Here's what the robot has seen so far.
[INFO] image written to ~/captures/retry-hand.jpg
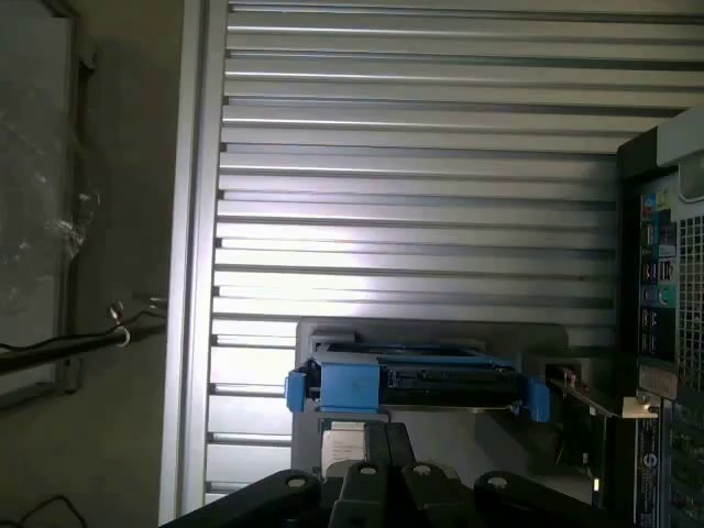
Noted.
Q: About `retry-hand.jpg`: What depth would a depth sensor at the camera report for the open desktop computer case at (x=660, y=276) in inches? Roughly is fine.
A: 12 in
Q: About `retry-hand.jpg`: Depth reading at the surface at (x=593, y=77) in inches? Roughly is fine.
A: 14 in
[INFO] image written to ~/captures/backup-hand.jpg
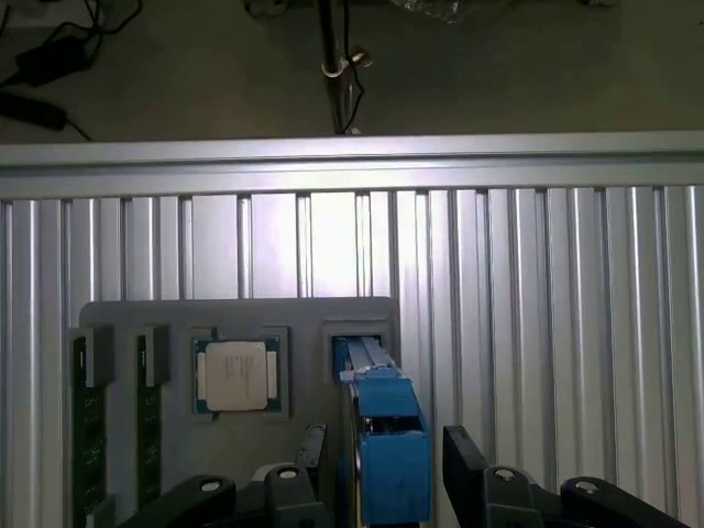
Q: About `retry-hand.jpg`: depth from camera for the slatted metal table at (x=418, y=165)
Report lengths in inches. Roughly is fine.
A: 14 in
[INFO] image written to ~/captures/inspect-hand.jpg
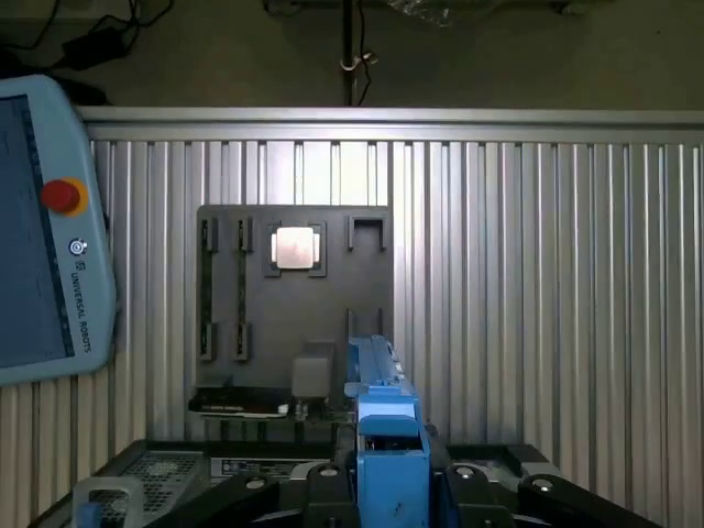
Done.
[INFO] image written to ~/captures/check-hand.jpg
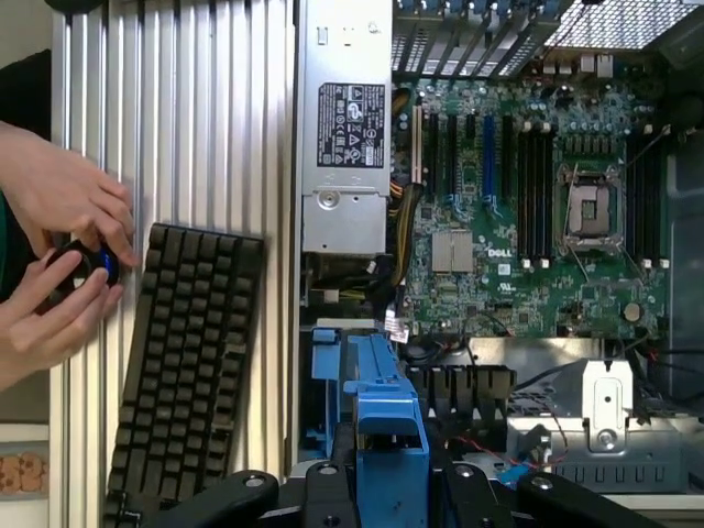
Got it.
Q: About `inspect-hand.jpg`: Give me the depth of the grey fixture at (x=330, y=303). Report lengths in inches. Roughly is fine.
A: 18 in
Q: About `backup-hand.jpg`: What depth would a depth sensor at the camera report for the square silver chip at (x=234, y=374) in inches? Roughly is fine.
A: 10 in
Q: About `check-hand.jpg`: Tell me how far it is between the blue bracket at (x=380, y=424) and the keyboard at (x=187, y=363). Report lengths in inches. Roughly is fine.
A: 15 in
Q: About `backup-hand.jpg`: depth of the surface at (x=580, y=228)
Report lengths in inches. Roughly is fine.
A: 11 in
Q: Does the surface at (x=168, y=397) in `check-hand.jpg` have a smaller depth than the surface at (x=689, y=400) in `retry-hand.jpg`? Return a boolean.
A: false
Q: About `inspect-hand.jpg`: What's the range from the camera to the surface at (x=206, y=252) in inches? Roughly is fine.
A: 17 in
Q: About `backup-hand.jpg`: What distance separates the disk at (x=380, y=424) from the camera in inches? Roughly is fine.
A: 5 in
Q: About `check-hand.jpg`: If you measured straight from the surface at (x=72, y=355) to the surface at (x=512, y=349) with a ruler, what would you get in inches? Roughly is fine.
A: 19 in
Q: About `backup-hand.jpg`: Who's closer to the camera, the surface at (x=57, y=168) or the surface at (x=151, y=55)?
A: the surface at (x=57, y=168)
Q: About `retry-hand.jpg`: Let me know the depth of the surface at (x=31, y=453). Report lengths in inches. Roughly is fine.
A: 47 in
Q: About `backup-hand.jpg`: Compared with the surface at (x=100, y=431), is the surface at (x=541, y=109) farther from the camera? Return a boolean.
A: true
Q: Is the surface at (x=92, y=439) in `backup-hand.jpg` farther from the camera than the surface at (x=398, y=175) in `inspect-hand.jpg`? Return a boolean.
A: false
